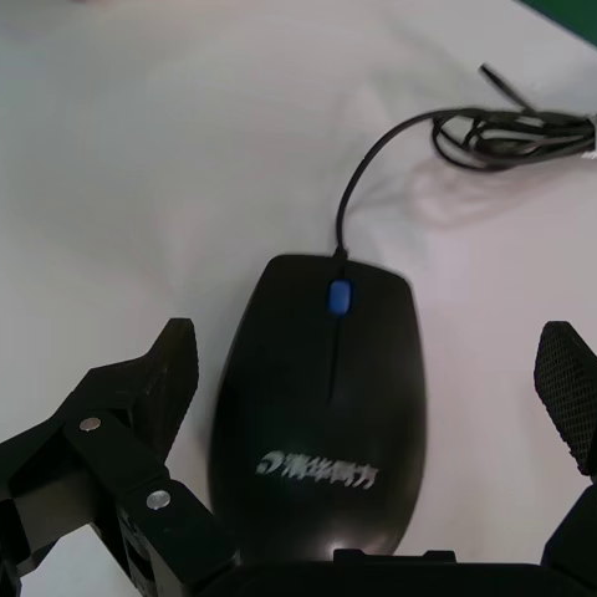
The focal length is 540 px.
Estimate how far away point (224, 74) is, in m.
0.255
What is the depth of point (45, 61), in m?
0.237
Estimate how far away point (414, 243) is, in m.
0.233
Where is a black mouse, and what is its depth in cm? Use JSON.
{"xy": [317, 444], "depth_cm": 14.9}
